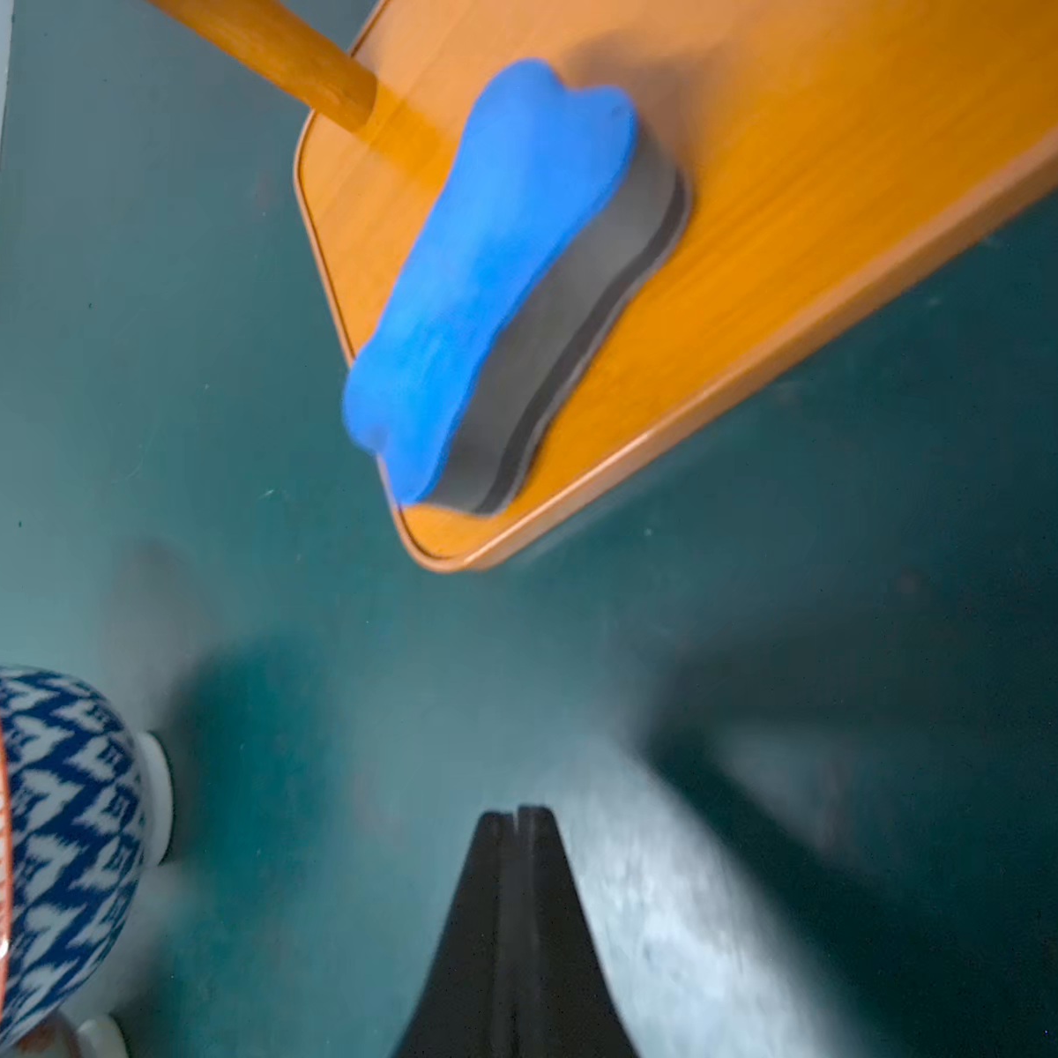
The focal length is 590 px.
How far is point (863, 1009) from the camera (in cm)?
8.8
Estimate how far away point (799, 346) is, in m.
0.10
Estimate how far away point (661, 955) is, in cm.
10.6
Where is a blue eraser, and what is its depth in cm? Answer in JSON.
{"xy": [562, 204], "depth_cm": 9.2}
